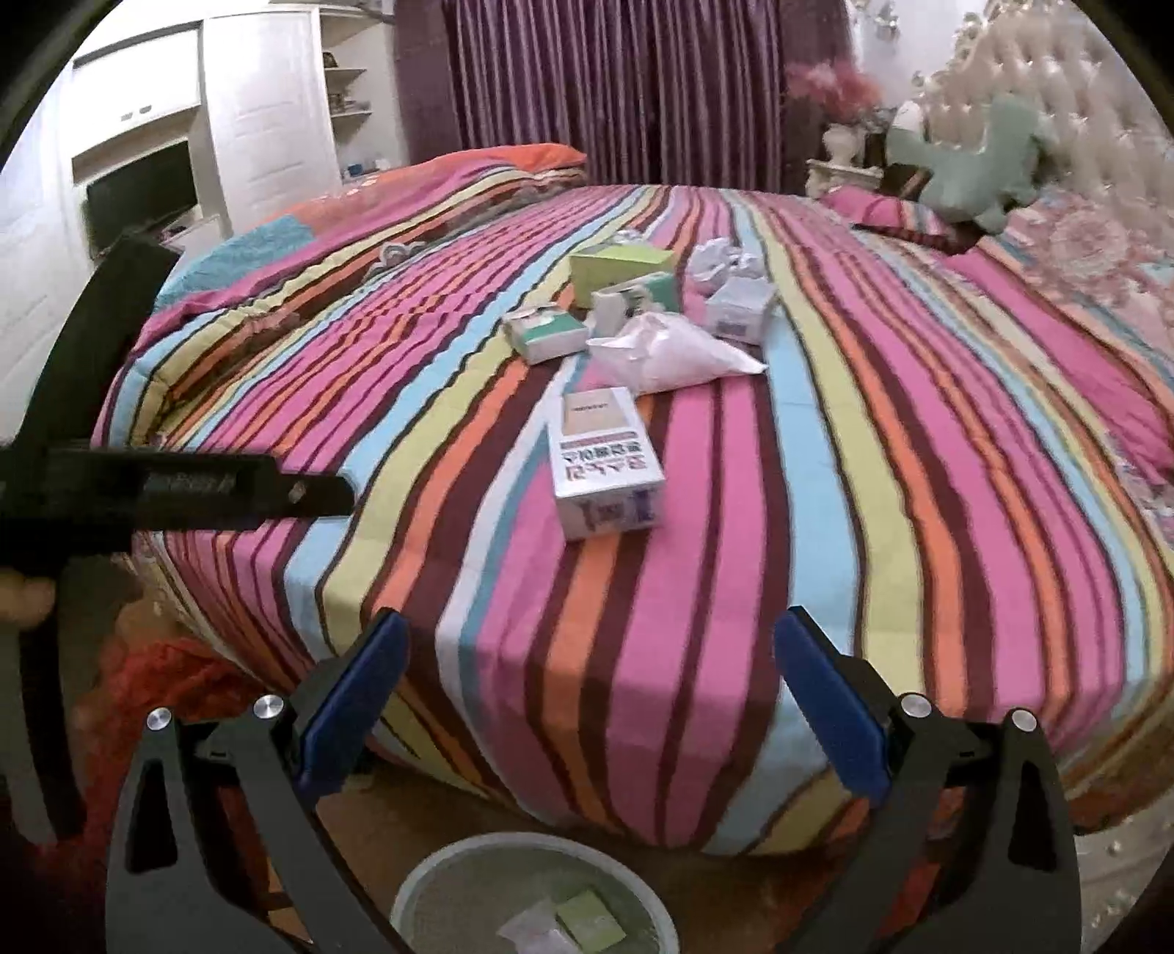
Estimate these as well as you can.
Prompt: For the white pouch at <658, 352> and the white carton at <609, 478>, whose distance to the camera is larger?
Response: Farther: the white pouch

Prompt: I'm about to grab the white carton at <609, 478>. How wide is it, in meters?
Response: About 0.045 meters, judging by the image.

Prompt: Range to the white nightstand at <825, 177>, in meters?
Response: Roughly 1.401 meters.

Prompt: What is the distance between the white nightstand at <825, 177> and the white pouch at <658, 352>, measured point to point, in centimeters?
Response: That's roughly 192.9 centimeters.

